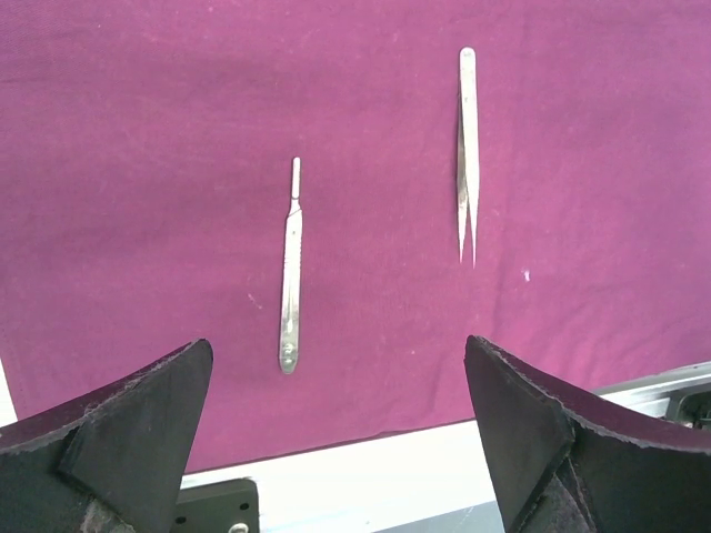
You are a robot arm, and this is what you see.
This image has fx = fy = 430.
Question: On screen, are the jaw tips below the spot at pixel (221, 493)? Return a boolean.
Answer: False

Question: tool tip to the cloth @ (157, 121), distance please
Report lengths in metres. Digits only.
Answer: 0.15

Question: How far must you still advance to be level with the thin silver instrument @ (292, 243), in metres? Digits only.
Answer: 0.10

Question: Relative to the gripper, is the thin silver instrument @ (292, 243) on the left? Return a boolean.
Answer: True

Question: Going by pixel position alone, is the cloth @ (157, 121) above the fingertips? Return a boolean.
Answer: True

